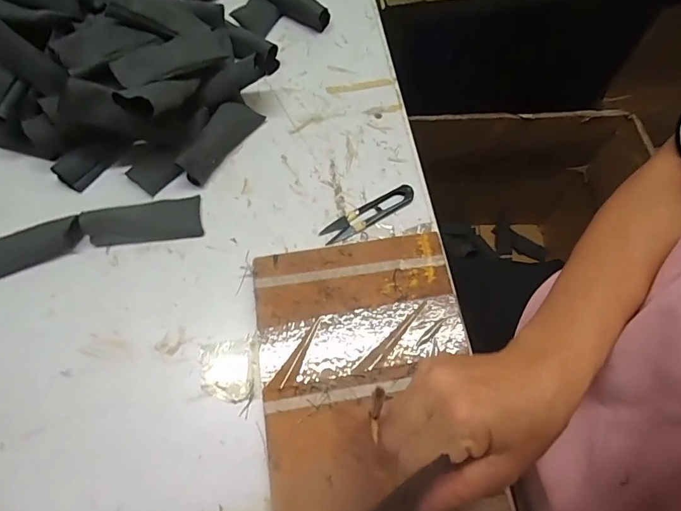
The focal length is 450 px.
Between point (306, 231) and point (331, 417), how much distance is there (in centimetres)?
17.6

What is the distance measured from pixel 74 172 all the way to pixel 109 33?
5.56 inches

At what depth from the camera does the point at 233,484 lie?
14.19 inches

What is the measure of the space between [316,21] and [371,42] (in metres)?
0.069

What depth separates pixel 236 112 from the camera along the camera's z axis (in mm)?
480

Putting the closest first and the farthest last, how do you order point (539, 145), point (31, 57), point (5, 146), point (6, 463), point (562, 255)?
point (6, 463)
point (31, 57)
point (5, 146)
point (539, 145)
point (562, 255)

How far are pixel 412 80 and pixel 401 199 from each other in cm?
37.7

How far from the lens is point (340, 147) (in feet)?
1.576

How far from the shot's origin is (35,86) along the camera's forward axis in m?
0.445

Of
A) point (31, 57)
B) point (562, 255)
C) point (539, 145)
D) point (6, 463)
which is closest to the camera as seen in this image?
point (6, 463)

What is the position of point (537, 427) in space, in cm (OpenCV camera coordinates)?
(10.0, 8.7, 22.3)

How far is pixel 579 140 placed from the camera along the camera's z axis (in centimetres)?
87.9

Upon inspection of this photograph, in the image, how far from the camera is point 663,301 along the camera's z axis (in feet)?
0.781

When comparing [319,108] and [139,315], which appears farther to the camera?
[319,108]

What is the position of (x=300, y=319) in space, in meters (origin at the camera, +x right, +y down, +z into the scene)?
(-0.035, 0.057, 0.399)

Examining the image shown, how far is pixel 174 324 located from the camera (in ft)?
1.358

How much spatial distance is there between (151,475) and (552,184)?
3.347 ft

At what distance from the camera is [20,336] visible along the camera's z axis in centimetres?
41.5

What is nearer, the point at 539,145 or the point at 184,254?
the point at 184,254

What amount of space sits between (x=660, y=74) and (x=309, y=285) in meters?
0.853

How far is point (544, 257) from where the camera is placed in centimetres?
118.1

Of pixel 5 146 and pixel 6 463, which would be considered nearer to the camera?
pixel 6 463

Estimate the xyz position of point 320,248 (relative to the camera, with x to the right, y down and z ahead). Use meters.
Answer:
(-0.018, -0.007, 0.426)
